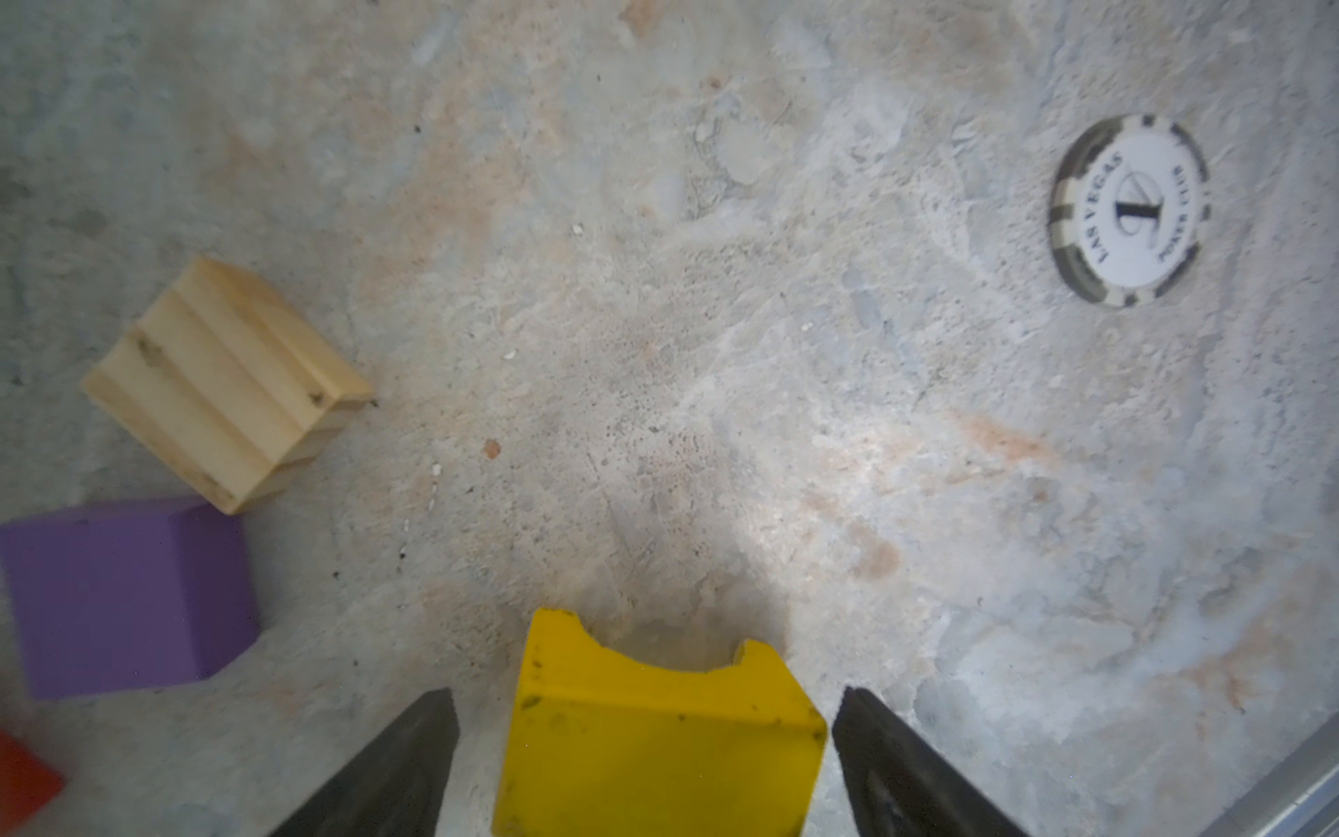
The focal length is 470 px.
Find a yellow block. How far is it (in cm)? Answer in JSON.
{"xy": [648, 751], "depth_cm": 8.4}
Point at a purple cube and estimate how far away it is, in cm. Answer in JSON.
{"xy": [132, 597], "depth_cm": 8.2}
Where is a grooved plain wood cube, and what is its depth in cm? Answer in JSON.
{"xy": [220, 379], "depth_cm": 8.0}
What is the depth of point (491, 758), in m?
0.11
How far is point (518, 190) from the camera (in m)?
0.10
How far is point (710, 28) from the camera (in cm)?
9.6
